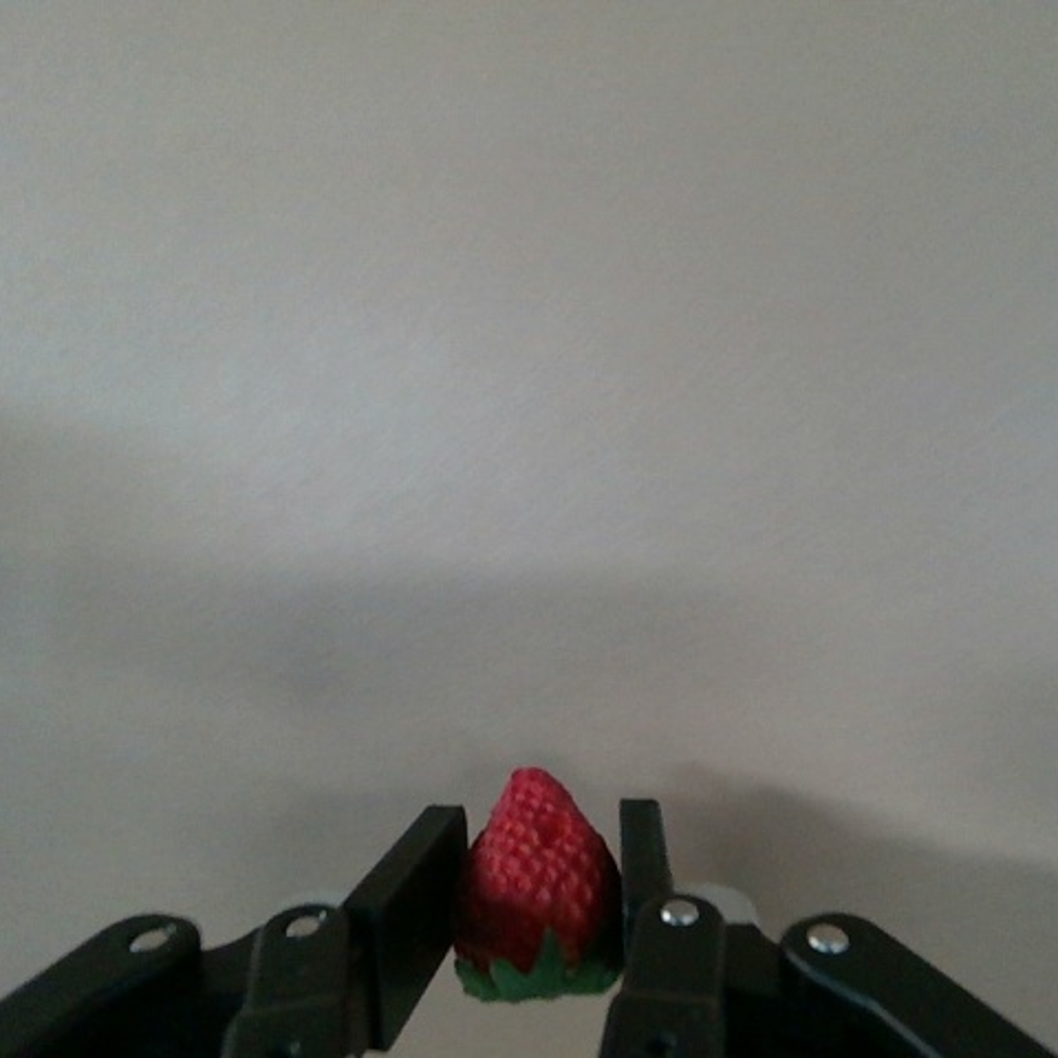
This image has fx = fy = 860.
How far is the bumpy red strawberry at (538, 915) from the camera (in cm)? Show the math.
Physical size ≈ 3.5 cm
Opposite edges: (538, 768), (538, 999)
Apparent size = 999 - 768 = 231 px
Depth = focal length * physical size / apparent size = 860 * 3.5 / 231 = 13.0 cm
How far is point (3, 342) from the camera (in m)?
0.27
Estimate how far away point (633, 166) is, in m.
0.21
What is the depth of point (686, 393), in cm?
20.1
